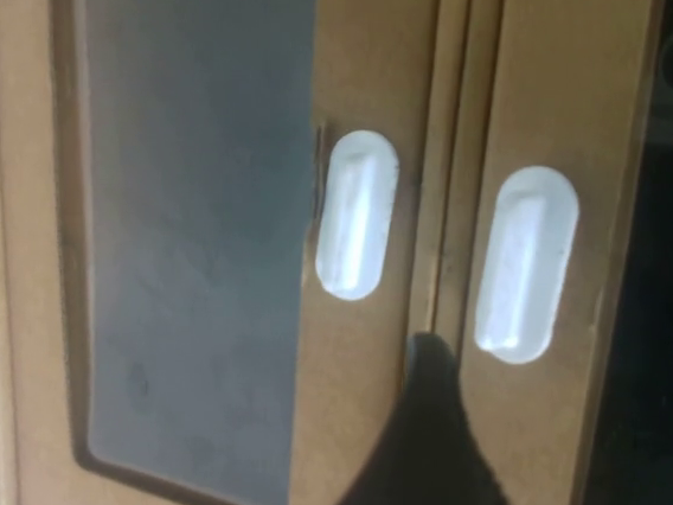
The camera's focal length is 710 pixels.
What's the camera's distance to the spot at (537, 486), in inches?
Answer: 5.7
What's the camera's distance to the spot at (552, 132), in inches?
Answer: 5.2
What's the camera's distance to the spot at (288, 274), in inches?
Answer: 6.6
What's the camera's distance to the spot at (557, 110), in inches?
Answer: 5.1
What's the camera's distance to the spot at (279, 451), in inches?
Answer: 7.1
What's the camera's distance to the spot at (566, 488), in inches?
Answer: 5.6
